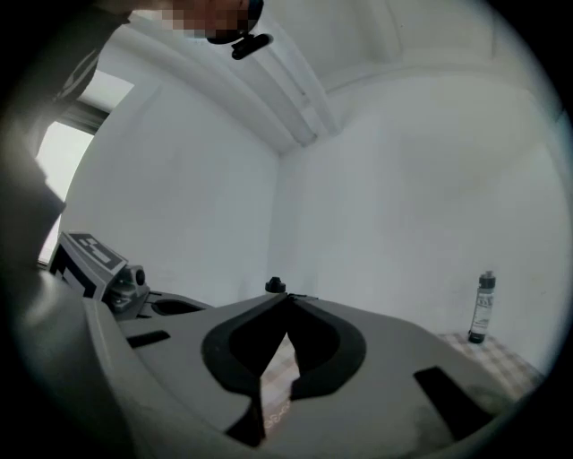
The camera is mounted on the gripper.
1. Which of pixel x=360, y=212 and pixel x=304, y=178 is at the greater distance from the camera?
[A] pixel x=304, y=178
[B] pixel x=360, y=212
A
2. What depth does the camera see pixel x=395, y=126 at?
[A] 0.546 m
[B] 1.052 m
A
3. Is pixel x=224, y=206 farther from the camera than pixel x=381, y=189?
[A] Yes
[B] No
A
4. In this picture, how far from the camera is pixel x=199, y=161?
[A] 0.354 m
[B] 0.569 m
B
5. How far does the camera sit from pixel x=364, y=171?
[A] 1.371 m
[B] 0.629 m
B
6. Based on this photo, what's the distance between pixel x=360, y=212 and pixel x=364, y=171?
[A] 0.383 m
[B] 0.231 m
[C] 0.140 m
B
